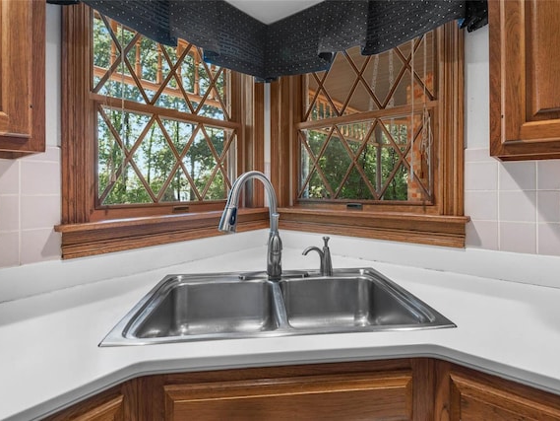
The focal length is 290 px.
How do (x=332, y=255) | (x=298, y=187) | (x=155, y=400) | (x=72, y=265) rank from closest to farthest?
(x=155, y=400)
(x=72, y=265)
(x=332, y=255)
(x=298, y=187)

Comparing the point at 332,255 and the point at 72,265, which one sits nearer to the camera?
the point at 72,265

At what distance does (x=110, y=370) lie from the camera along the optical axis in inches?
21.7

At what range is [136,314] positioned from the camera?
0.81 metres

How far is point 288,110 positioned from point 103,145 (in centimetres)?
104

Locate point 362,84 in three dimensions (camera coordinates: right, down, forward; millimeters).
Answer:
(442, -677, 1586)

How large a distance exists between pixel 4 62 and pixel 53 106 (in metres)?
0.41

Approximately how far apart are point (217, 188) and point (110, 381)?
122cm

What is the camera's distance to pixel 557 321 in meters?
0.79

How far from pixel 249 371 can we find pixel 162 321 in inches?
19.5

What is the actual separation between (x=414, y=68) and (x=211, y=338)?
4.78 ft

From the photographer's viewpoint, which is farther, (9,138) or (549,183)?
(549,183)

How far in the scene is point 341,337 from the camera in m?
0.70

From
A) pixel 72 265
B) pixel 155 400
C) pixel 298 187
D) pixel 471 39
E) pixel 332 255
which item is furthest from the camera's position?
pixel 298 187

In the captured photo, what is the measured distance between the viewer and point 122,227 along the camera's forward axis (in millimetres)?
1125

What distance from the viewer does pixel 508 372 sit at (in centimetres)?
60

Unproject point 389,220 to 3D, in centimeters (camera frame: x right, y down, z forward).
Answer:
(50, 5, 137)

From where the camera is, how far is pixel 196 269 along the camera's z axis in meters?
1.27

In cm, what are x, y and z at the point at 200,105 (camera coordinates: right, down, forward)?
(-43, -57, 156)

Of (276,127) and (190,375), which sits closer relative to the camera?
(190,375)

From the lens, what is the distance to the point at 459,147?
1.20 m

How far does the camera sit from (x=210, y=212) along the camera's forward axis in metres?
1.48

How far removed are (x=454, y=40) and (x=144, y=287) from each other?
5.06ft
